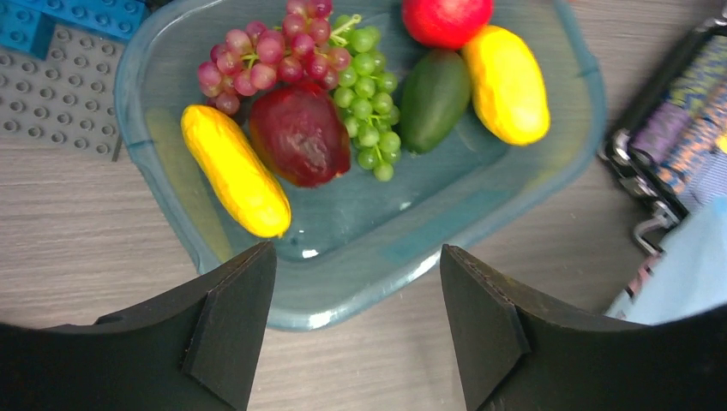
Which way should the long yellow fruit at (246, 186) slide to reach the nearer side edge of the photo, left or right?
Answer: left
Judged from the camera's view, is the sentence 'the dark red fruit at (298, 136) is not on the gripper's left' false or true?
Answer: false
